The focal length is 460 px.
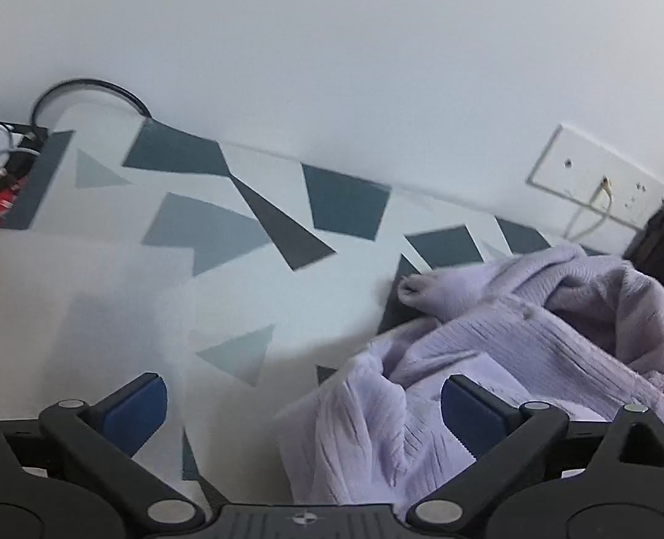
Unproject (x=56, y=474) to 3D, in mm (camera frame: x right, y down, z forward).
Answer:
(-61, 47, 81)

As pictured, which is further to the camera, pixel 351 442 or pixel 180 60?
pixel 180 60

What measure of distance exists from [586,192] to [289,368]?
52.4cm

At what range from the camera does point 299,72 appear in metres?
0.444

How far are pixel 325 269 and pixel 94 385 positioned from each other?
0.215m

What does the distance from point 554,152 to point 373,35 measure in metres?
0.289

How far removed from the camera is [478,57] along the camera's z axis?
44.9 cm

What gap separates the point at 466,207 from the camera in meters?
0.574

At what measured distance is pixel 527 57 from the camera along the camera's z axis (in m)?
0.452

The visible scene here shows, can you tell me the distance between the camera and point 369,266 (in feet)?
1.374

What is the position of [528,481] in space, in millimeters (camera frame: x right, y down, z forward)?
(38, 40, 75)

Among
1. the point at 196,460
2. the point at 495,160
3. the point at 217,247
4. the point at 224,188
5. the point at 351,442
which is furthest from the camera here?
the point at 495,160

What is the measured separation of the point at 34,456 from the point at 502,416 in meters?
0.113

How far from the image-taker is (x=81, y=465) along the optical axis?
0.227ft

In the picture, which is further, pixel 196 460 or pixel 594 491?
pixel 196 460

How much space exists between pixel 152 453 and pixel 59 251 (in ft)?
0.589

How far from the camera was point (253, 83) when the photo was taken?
0.445m

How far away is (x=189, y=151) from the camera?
45.0 cm

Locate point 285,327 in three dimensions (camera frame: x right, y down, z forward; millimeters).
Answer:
(-34, 42, 333)

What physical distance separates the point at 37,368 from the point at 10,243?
122 mm

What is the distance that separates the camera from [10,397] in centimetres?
21.6

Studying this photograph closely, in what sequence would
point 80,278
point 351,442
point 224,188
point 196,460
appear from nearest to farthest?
1. point 351,442
2. point 196,460
3. point 80,278
4. point 224,188

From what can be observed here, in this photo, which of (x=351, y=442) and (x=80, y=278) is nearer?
(x=351, y=442)
